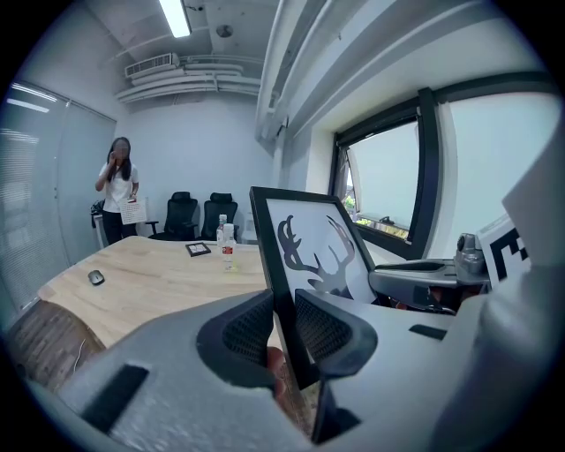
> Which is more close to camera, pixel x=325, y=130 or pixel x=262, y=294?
pixel x=262, y=294
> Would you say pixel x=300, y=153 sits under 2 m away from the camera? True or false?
true
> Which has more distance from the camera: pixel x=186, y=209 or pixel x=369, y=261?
pixel x=186, y=209
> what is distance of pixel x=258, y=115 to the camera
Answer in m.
1.28
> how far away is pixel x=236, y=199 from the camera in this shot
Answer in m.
2.17
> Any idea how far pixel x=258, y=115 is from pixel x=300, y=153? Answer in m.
0.68
